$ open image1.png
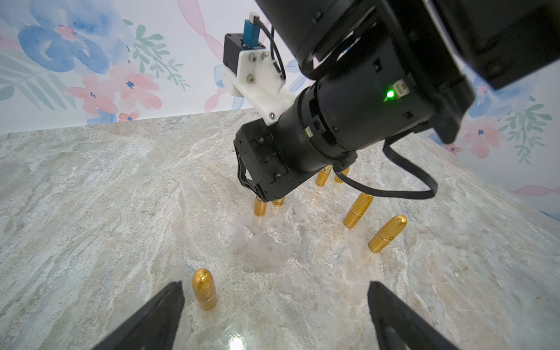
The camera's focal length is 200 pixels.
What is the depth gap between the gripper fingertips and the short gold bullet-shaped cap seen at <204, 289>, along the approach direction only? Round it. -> about 5 cm
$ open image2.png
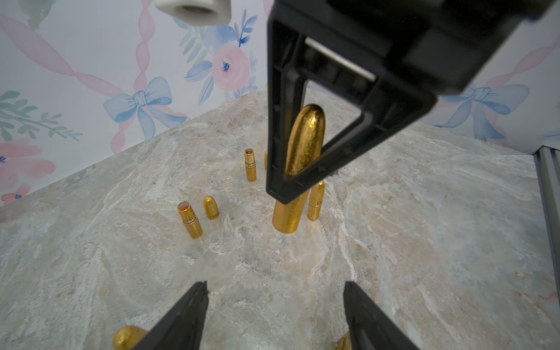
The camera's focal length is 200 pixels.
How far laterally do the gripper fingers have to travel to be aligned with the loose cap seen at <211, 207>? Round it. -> left: 10 cm
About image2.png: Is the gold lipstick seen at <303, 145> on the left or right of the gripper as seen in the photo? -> right
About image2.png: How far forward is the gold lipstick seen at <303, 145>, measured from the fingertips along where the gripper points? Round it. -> about 4 cm
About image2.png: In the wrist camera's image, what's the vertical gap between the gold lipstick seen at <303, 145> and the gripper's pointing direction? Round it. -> up: 6 cm
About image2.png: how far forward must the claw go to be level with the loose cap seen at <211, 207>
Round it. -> about 19 cm
